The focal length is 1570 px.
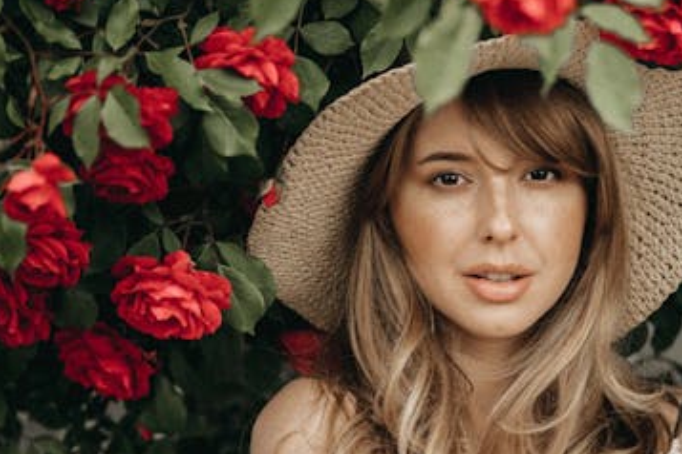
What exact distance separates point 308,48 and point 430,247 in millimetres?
288

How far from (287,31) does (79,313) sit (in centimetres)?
42

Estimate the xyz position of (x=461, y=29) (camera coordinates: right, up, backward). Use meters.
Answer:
(0.09, 0.15, -1.19)

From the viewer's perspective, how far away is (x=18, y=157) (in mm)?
1738

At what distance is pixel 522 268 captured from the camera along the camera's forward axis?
1.91 m

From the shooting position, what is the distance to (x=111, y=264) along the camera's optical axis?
1.89 m

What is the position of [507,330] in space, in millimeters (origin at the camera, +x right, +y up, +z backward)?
(205, -128, -1925)

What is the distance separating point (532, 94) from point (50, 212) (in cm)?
63

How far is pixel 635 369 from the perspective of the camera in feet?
7.79

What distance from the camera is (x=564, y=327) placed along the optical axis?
207cm

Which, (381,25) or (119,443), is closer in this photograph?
(381,25)

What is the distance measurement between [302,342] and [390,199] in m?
0.33

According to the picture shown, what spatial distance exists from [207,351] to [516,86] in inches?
20.8

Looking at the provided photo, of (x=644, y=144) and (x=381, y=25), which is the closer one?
(x=381, y=25)

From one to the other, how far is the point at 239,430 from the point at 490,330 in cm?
74

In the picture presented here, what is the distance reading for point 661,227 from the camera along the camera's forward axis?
83.9 inches

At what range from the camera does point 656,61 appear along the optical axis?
174 cm

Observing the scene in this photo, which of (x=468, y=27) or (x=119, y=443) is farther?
(x=119, y=443)

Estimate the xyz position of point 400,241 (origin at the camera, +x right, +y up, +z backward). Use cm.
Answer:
(8, -2, -206)

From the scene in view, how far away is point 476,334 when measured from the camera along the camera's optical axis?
2035 mm

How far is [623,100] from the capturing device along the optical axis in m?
1.20

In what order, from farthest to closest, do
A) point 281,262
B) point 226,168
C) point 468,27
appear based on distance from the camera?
point 281,262
point 226,168
point 468,27

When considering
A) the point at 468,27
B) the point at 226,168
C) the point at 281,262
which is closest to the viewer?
the point at 468,27
